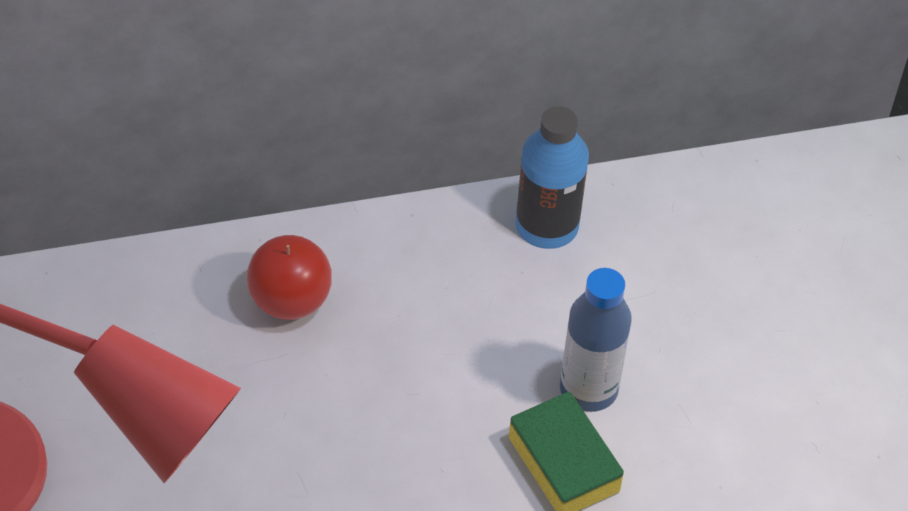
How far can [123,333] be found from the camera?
130.7cm

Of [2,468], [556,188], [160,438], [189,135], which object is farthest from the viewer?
[189,135]

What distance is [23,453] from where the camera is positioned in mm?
1604

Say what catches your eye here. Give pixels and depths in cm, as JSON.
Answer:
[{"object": "sponge", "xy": [565, 453], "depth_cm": 160.7}]

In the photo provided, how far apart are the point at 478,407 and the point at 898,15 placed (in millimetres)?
911

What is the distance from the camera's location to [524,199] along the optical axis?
173.4 cm

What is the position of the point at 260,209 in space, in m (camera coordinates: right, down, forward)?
(-0.222, -0.053, 2.340)

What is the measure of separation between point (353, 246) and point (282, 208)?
59.8 cm

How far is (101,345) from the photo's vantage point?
4.247 ft

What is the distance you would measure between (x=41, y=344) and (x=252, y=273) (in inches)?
7.29

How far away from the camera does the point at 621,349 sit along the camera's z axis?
160.9cm

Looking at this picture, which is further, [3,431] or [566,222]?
[566,222]

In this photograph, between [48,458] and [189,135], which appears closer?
[48,458]

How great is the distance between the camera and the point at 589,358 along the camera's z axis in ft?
5.278

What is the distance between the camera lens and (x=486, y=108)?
2289 mm

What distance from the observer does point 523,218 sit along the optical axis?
1752 mm

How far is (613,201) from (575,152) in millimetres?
126

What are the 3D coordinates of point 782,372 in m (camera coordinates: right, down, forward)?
(0.273, 0.098, 1.698)
